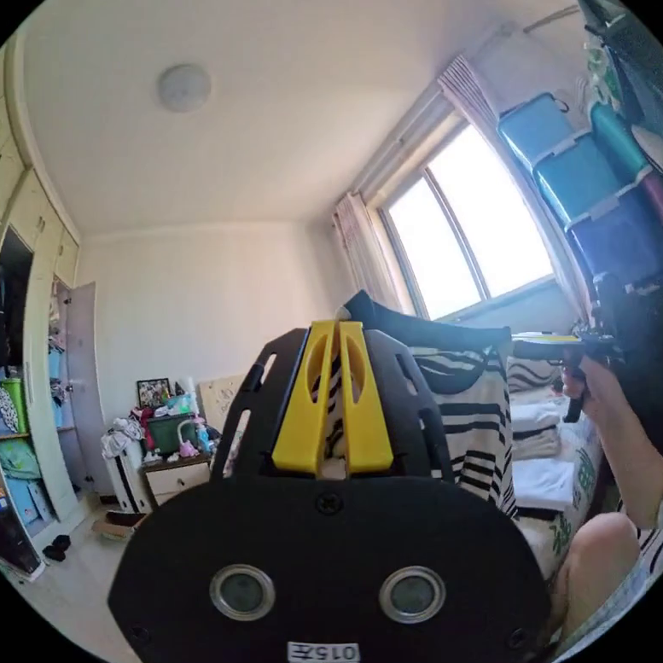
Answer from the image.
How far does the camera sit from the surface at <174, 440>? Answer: about 168.2 cm
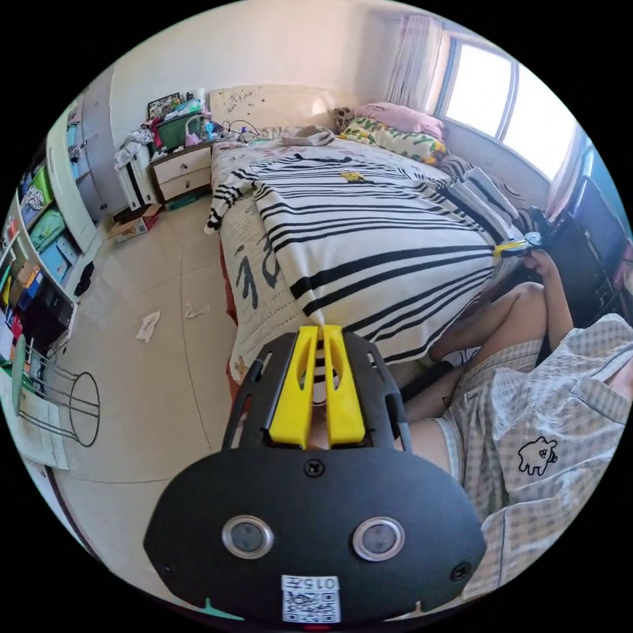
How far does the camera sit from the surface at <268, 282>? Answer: about 19.6 cm
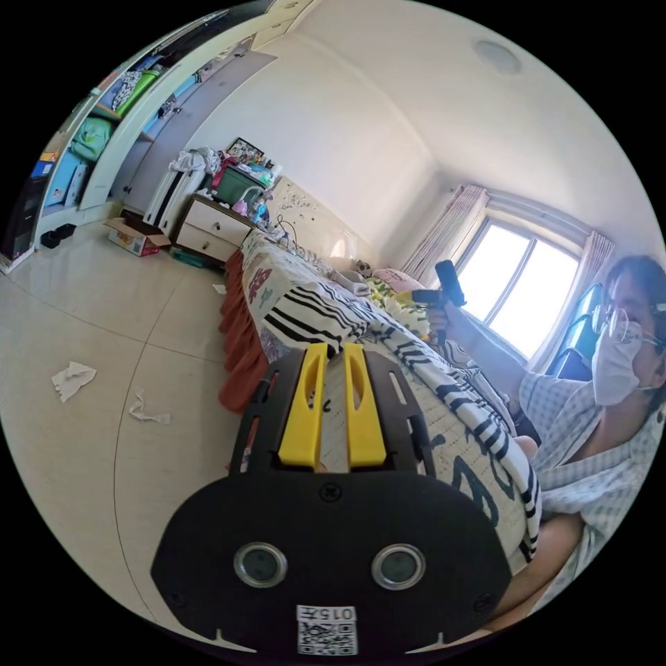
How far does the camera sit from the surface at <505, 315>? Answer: about 179.1 cm
